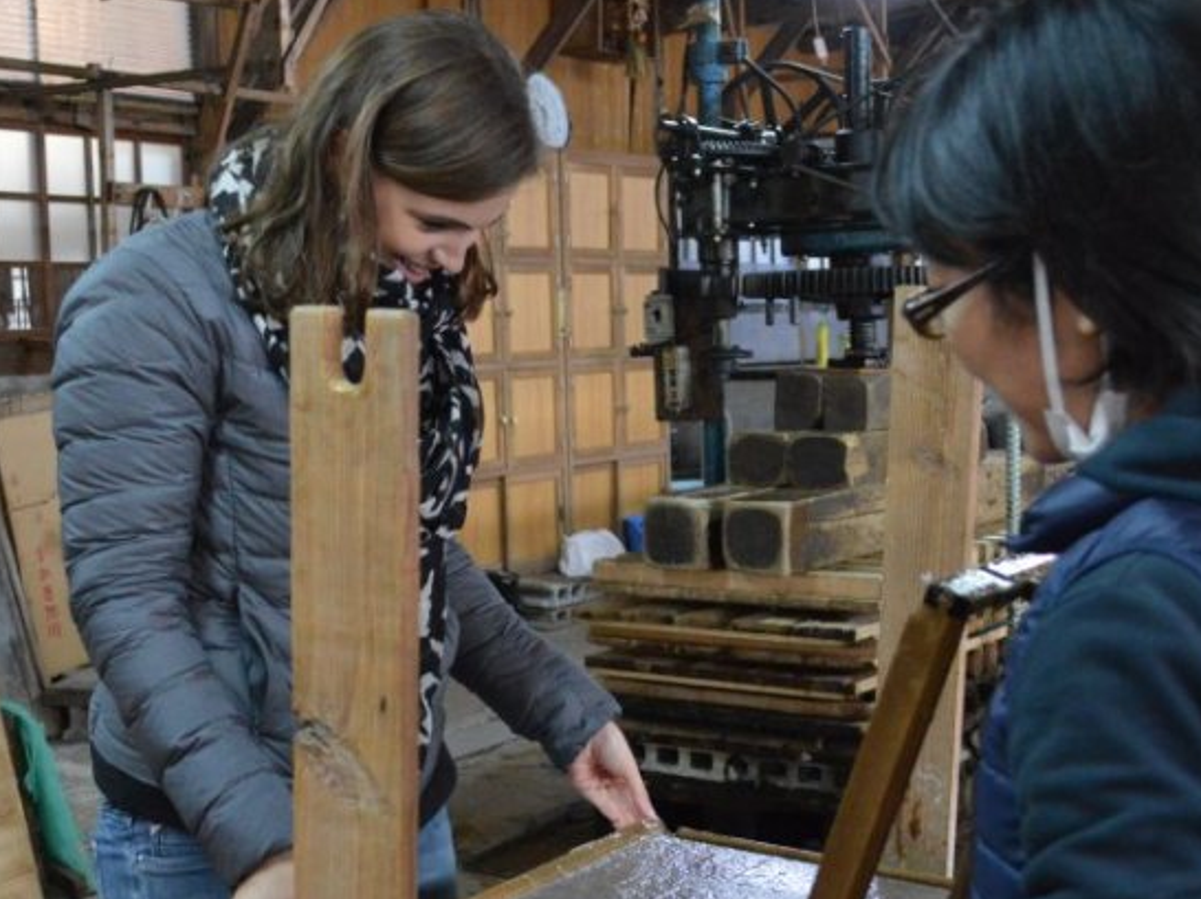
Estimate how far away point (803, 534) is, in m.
3.908
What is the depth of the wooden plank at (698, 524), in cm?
399.2
